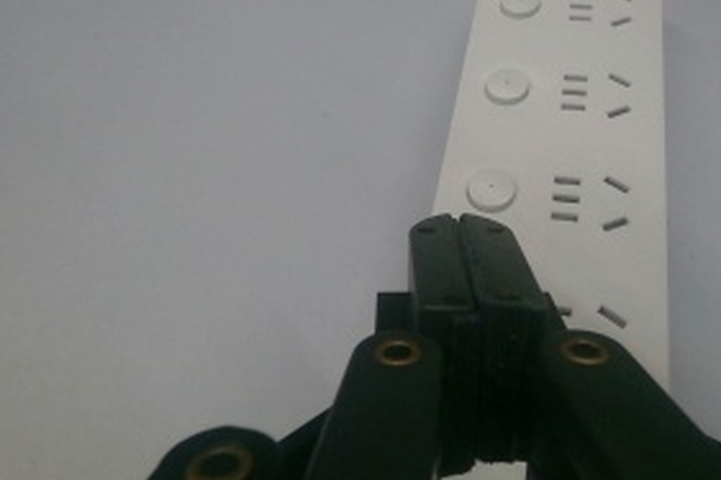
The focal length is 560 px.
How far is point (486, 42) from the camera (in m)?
0.20
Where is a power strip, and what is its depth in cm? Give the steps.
Pixel: (552, 168)
Opposite edges: (441, 173), (662, 169)
Span in the image = √((662 − 441)² + (173 − 169)²) = 221 px
True span ≈ 6.6 cm
Depth = focal length × true span ÷ span in the image = 560 × 6.6 ÷ 221 = 16.7 cm
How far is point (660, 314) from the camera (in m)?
0.14
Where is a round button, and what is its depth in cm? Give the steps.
Pixel: (491, 188)
Opposite edges: (476, 175), (507, 206)
Span in the image = √((507 − 476)² + (206 − 175)²) = 44 px
True span ≈ 1.4 cm
Depth = focal length × true span ÷ span in the image = 560 × 1.4 ÷ 44 = 17.8 cm
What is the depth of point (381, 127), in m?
0.23
